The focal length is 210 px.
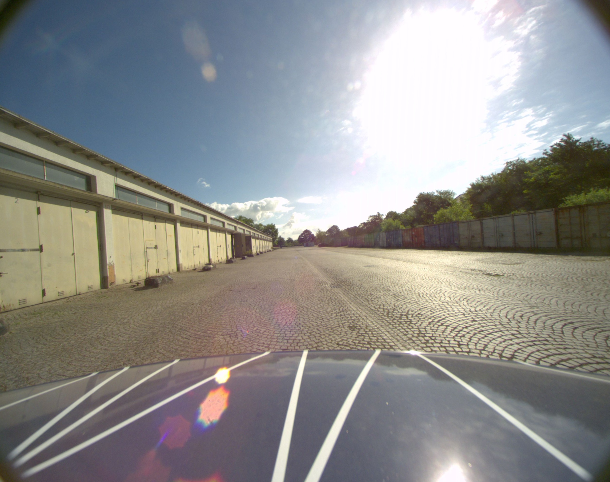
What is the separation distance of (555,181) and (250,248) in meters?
42.9

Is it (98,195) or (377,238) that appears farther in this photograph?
(377,238)

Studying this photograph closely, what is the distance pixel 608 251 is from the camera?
34.9 feet

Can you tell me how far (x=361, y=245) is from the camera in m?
47.6

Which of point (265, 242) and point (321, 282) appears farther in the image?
point (265, 242)

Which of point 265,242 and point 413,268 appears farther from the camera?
point 265,242

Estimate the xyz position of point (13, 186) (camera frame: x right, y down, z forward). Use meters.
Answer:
(-8.51, -1.64, 6.22)

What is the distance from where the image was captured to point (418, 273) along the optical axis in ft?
33.6

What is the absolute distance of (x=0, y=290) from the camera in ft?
19.4

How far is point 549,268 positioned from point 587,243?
19.7ft

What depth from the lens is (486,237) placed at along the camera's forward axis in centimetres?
1767

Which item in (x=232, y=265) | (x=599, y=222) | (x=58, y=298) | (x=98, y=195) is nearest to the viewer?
(x=58, y=298)

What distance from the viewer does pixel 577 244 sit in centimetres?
1217

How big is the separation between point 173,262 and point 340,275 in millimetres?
11498

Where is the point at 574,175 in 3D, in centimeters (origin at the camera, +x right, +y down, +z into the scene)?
(3052, -769, 2434)

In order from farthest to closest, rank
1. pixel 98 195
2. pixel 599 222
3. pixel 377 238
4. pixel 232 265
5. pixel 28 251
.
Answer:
pixel 377 238, pixel 232 265, pixel 599 222, pixel 98 195, pixel 28 251

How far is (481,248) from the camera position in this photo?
18207 millimetres

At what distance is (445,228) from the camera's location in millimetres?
22090

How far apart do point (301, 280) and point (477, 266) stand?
8.96 meters

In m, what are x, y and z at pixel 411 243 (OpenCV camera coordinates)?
(13.94, -0.05, 28.31)

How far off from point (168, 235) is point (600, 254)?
80.0ft

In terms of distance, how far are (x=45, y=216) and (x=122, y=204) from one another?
2874mm

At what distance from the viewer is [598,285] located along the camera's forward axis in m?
6.18
